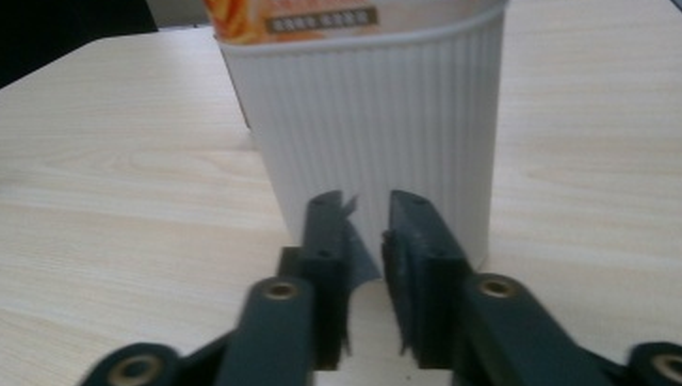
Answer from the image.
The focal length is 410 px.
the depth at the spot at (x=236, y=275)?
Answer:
The camera is 216 mm from the spot at (x=236, y=275).
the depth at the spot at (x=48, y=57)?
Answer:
The camera is 1350 mm from the spot at (x=48, y=57).
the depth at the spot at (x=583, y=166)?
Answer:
The camera is 239 mm from the spot at (x=583, y=166).
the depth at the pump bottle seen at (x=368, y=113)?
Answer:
The camera is 132 mm from the pump bottle seen at (x=368, y=113).
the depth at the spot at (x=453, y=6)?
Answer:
The camera is 109 mm from the spot at (x=453, y=6).
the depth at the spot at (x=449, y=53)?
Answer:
The camera is 117 mm from the spot at (x=449, y=53).
